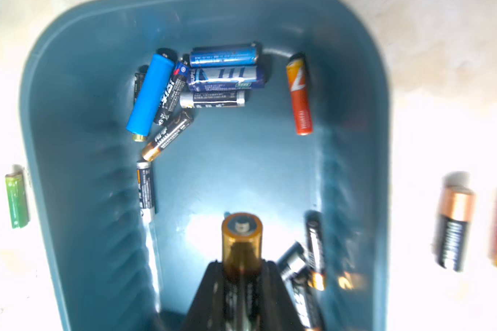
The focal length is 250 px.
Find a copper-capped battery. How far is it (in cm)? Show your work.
Location: (458, 196)
Opposite edges: (450, 269), (459, 186)
Size in the image = sqrt((459 - 450)^2 + (269 - 186)^2) = 83 px
Actual size: about 4.9 cm
Distance from the camera = focal length * actual size / size in the image = 250 * 4.9 / 83 = 14.8 cm
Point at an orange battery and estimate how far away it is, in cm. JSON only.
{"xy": [295, 65], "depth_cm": 14.3}
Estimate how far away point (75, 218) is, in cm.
13.5
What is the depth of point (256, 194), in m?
0.171
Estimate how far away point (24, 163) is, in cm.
20.1
